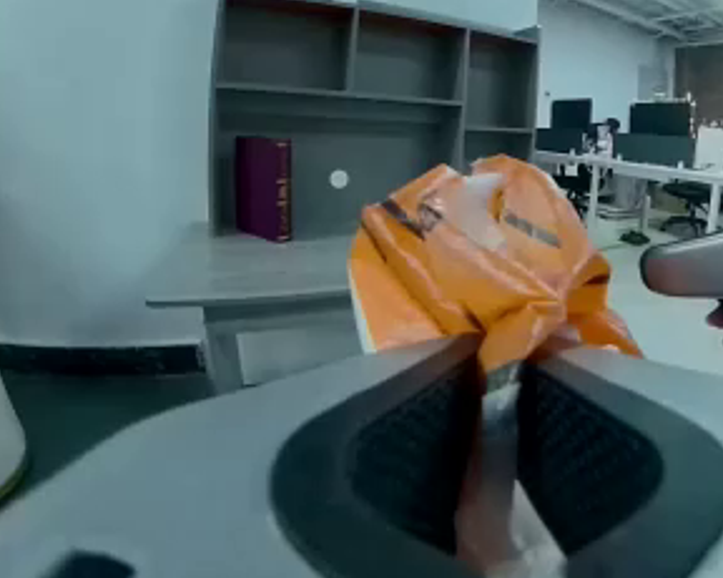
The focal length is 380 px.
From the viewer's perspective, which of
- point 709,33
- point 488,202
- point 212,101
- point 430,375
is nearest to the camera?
point 430,375

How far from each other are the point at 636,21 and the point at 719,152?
260.7cm

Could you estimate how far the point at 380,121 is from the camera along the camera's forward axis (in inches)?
38.36

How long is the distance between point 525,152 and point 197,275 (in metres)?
0.914

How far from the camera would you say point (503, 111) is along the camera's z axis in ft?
3.399

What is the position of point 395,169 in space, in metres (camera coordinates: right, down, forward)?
(0.088, -0.333, 1.045)

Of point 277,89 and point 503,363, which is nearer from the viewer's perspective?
point 503,363

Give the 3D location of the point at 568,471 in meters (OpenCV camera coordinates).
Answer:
(0.047, 0.049, 0.087)

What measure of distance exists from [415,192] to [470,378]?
6.2 centimetres

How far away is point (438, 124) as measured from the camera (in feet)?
3.313

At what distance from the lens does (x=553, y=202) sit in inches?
4.36

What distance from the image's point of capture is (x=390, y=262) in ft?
0.419

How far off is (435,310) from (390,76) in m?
0.997

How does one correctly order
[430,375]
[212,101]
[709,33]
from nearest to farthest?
[430,375] < [212,101] < [709,33]

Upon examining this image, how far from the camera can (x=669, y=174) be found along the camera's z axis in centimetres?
198.0

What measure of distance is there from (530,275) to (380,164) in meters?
0.984

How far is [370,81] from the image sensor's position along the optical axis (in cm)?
92.6

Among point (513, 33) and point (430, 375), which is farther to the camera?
point (513, 33)

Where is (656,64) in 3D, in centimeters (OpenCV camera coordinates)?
(377.5, -273.3, 329.3)

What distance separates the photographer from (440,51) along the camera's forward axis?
3.033 ft

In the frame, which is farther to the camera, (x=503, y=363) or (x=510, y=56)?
(x=510, y=56)

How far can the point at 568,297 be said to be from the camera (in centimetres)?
10.5

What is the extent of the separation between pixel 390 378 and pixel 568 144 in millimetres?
3825
